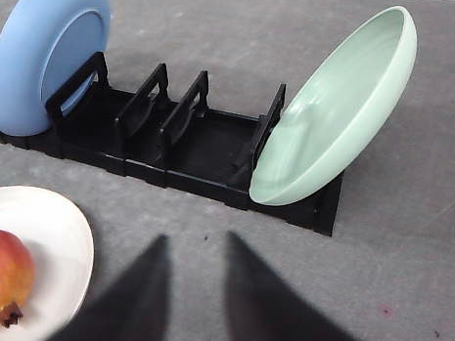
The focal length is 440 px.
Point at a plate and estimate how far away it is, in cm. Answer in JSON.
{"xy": [349, 97], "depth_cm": 41.7}
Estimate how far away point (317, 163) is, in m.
0.304
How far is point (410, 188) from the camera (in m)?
0.432
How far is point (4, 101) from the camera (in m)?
0.417
